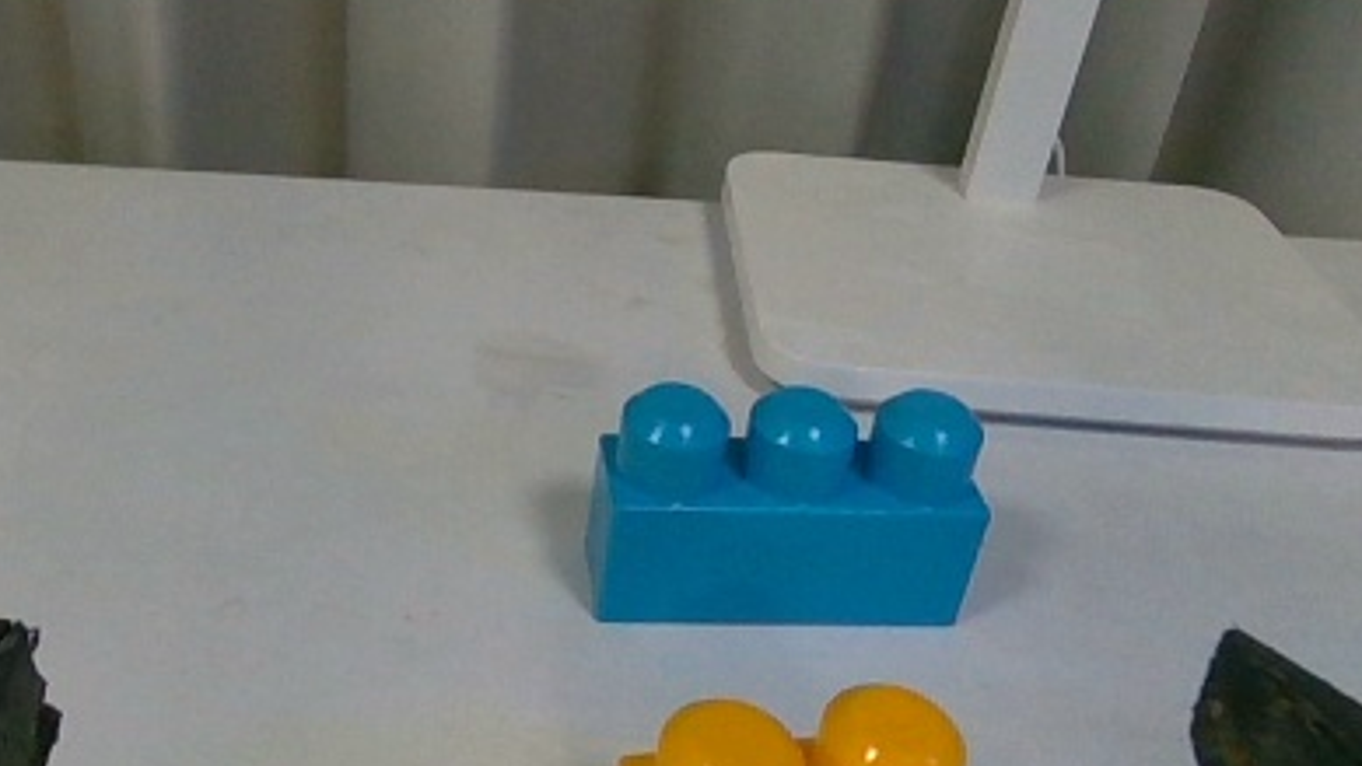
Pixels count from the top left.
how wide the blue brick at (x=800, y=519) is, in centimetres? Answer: 6.2 cm
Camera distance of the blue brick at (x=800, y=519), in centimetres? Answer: 34.9 cm
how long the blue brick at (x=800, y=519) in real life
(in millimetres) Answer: 100 mm
